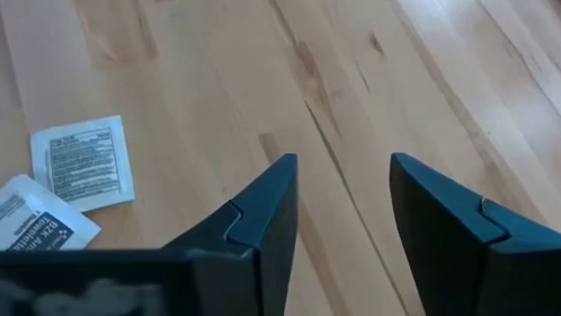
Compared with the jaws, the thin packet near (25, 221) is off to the left.
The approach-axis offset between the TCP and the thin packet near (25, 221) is seven centimetres.
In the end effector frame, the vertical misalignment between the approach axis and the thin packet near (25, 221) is seven centimetres down.
